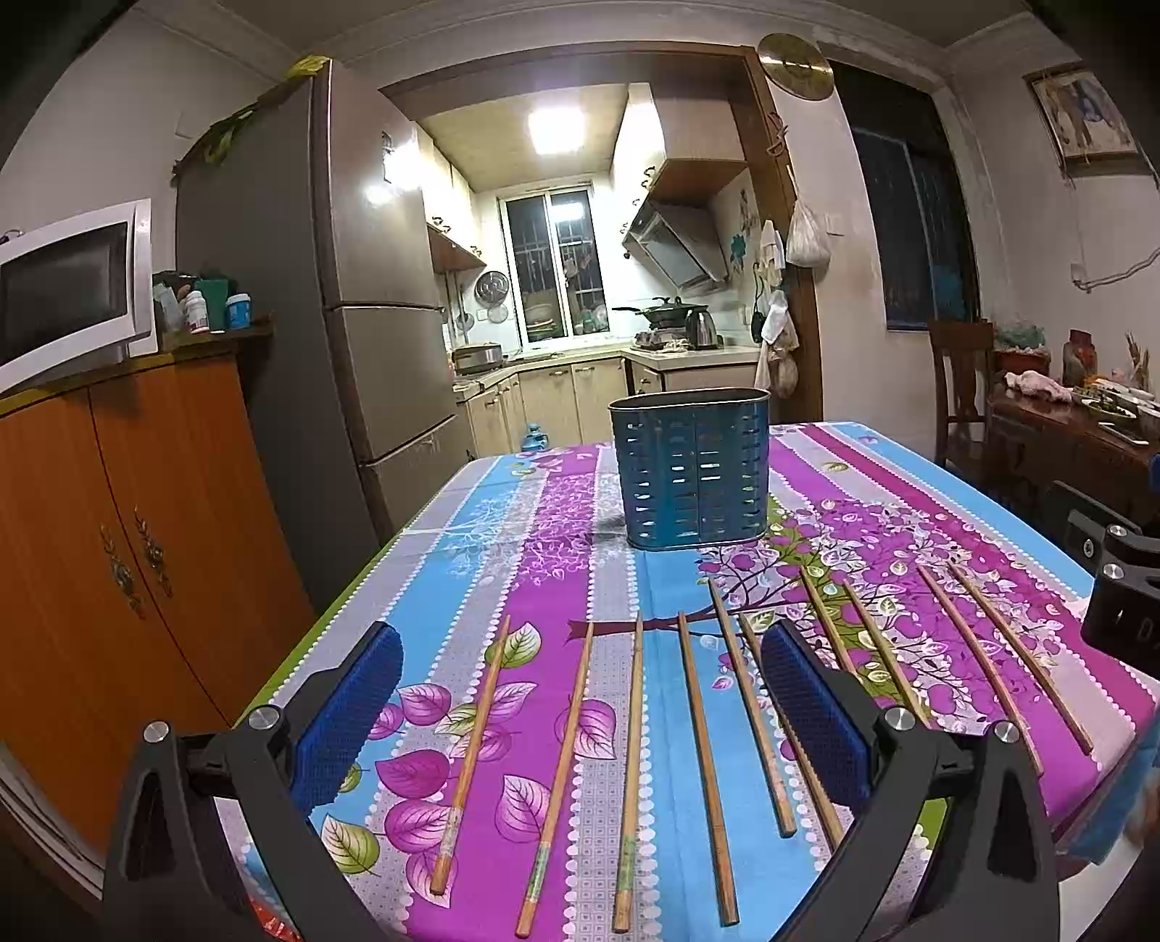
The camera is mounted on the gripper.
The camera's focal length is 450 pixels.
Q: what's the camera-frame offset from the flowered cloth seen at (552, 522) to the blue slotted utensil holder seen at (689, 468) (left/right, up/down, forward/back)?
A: 5.2 inches to the right, 2.3 inches up and 5.2 inches back
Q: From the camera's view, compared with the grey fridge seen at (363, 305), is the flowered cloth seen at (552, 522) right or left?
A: right
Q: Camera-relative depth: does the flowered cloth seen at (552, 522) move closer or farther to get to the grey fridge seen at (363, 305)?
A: farther
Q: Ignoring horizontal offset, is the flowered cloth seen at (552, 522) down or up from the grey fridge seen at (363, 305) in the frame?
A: down
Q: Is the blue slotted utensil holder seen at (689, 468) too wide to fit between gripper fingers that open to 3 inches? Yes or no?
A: yes
